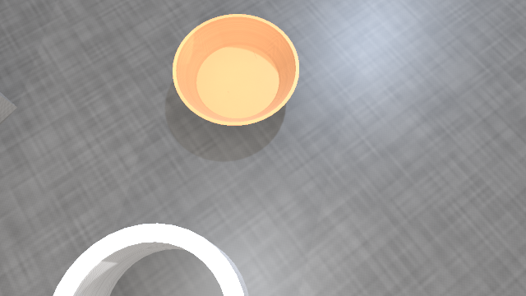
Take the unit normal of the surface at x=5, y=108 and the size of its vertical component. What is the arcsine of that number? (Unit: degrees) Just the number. 0
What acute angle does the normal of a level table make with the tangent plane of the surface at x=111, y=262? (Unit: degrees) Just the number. 0
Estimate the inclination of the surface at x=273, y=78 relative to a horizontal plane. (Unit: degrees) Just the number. 0
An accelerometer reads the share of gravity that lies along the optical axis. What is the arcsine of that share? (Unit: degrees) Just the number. 71
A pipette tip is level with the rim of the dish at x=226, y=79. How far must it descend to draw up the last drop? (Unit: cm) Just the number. 1.8
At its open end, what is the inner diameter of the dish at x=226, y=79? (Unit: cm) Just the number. 7.7
